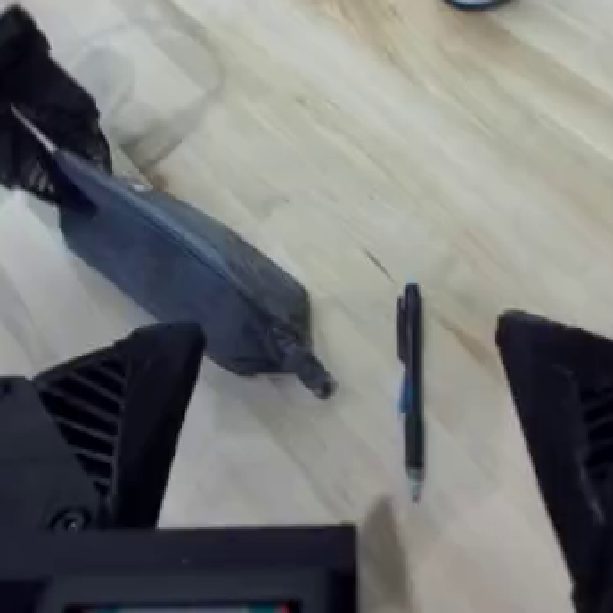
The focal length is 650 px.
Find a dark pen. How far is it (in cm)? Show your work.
Pixel: (412, 298)
Edge pixels: (408, 284), (412, 498)
Size in the image = √((412 − 408)² + (498 − 284)²) = 214 px
Physical size ≈ 14.4 cm
Depth = focal length × physical size / size in the image = 650 × 14.4 / 214 = 43.7 cm
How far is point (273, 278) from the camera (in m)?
0.453
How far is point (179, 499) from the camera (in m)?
0.432
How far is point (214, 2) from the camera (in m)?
0.643
